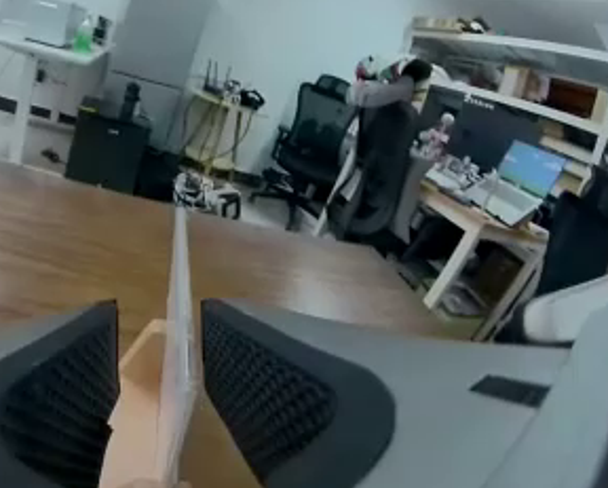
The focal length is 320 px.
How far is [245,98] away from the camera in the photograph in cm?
200.5

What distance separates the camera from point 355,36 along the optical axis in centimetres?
267.7

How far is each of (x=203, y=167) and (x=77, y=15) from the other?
51.62 inches

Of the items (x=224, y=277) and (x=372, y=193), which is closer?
(x=224, y=277)

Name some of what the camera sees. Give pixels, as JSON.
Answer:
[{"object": "card", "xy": [178, 269]}]

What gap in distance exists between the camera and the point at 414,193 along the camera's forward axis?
1.593m

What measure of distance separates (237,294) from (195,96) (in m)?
2.236

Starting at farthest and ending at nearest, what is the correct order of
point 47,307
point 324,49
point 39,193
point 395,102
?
point 324,49, point 395,102, point 39,193, point 47,307

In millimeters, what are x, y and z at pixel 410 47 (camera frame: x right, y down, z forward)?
(1229, -1854, 3035)

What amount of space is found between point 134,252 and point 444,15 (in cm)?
411.4

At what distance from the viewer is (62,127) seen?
190.9 cm

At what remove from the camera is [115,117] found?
1.369m

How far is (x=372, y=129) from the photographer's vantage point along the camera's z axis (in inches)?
67.50

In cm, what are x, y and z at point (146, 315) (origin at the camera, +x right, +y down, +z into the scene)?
(-12.7, 6.8, 26.0)

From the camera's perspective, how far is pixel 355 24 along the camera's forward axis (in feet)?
8.580

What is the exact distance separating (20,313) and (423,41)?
3.761 metres

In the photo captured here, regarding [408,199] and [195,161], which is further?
[195,161]

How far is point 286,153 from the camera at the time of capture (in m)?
2.498
